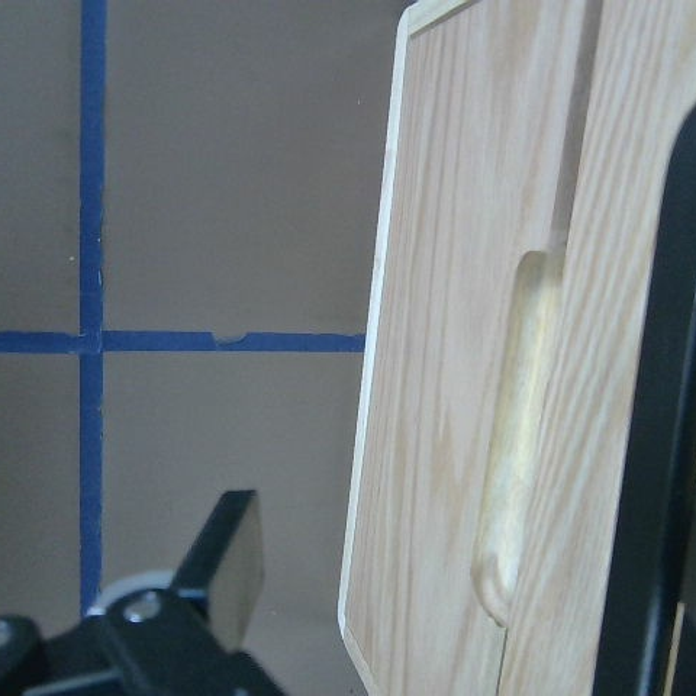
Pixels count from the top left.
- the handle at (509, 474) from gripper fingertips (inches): 2.9
